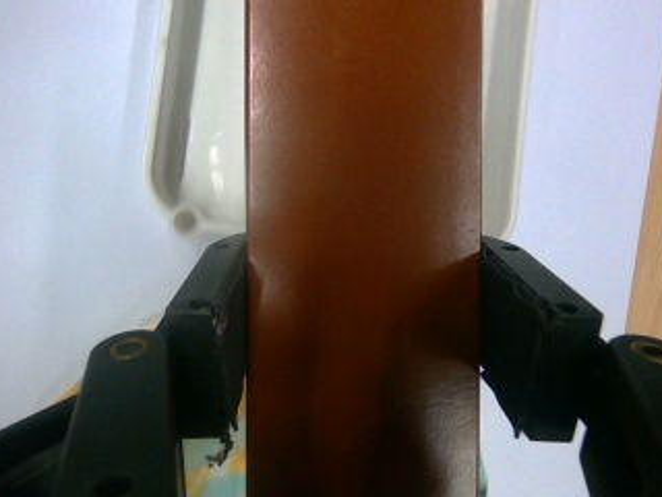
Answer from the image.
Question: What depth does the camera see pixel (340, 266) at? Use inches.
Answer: Roughly 3.4 inches.

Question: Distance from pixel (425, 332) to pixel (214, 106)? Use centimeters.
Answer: Roughly 20.8 centimeters.

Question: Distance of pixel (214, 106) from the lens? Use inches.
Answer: Roughly 9.9 inches.

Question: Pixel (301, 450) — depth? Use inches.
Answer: Roughly 3.4 inches.

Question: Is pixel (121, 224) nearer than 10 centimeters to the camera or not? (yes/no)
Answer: No.

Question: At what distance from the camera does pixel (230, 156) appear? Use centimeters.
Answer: Roughly 25.5 centimeters.

